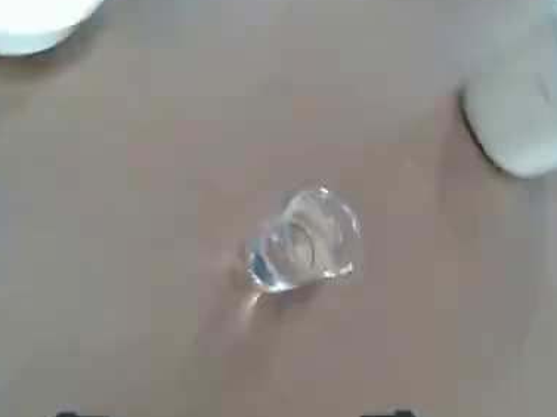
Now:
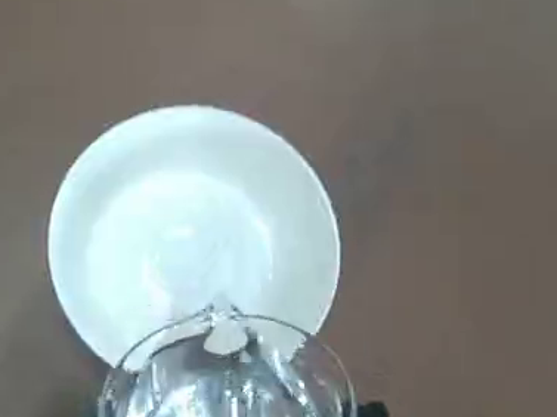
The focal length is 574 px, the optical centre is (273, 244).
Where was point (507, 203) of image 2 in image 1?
[255, 45]
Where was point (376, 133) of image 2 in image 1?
out of view
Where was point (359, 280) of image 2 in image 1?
[129, 49]
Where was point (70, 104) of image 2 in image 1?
out of view
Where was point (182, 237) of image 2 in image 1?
out of view
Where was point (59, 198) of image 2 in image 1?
out of view
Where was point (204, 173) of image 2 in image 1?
out of view
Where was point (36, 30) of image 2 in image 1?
out of view
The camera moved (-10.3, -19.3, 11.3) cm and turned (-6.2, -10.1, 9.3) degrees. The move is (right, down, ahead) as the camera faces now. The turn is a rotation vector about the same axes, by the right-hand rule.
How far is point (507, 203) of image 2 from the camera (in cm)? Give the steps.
Match in image 1: (255, 45)
Lens distortion: small
Corrected for the turn = (255, 45) rotated by (6.2, 10.1, -9.3) degrees = (319, -31)
Disparity in y = -31 - 203 = -234 px
Pixels from centre = -31 - 244 = -275 px
Depth = (focal length * move down - pixels from centre * move ahead) / disparity = (574 * (-19.3) - (-275) * 11.3) / (-234) = (-11078.2 - (-3107.5)) / (-234) = -7970.7 / (-234) = 34.1 cm
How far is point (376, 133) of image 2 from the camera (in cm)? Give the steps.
Match in image 1: out of view, so can't triangulate
Depth by eye ≈ 32.3 cm
